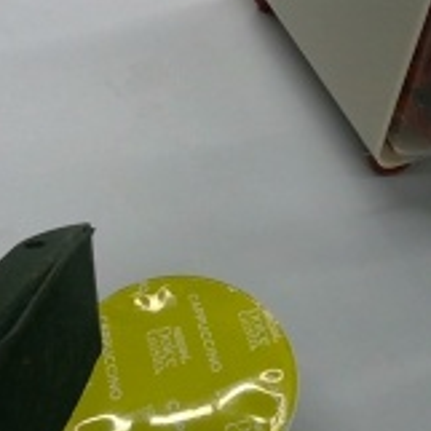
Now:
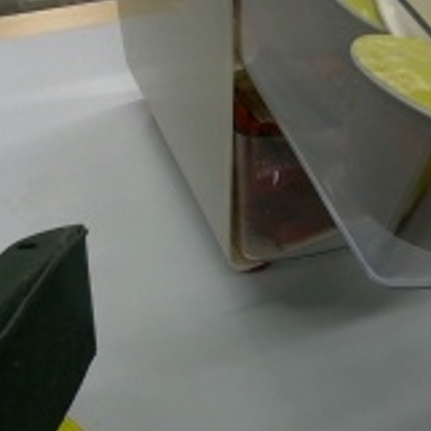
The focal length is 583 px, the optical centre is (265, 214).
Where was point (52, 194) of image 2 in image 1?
[158, 80]
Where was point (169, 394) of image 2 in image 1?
[311, 290]
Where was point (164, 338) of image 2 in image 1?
[298, 234]
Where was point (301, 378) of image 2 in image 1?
out of view
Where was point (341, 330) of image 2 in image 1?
out of view
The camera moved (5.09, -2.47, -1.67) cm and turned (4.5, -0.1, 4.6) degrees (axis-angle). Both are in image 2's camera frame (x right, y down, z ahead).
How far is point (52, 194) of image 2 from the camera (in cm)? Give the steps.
In image 1: (158, 80)
Lens distortion: small
Without the rotation = (158, 80) rotated by (-4.5, 0.1, -4.6) degrees = (152, 136)
Disparity in x = 152 - 52 = 100 px
Pixels from centre = 152 - 265 = -113 px
Depth = (focal length * move right - pixels from centre * move ahead) / disparity = (583 * 5.09 - (-113) * (-1.67)) / 100 = (2967.47 - 188.71) / 100 = 2778.76 / 100 = 27.8 cm
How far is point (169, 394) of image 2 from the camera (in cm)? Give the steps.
In image 1: (311, 290)
Lens distortion: small
Without the rotation = (311, 290) rotated by (-4.5, 0.1, -4.6) degrees = (321, 333)
Disparity in x = 321 - 169 = 152 px
Pixels from centre = 321 - 265 = 56 px
Depth = (focal length * move right - pixels from centre * move ahead) / disparity = (583 * 5.09 - 56 * (-1.67)) / 152 = (2967.47 - (-93.52)) / 152 = 3060.99 / 152 = 20.1 cm
